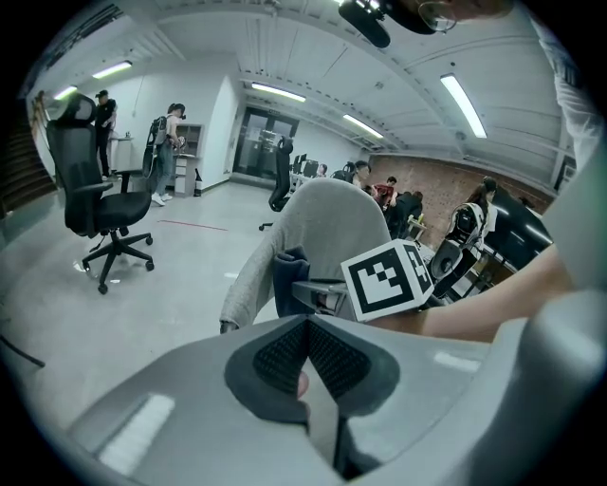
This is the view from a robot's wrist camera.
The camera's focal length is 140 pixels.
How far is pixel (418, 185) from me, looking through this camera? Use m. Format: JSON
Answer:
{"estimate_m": 2.99}
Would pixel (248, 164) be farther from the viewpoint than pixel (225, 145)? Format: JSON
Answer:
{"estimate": true}
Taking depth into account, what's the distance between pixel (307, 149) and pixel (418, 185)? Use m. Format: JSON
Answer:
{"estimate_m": 3.40}
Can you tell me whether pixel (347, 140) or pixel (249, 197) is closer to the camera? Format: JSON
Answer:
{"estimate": "pixel (249, 197)"}
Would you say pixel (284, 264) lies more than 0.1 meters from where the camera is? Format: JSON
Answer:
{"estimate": true}
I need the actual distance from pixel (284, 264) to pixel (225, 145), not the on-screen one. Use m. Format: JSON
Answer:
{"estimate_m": 4.18}
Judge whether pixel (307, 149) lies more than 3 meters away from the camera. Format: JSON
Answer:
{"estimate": true}
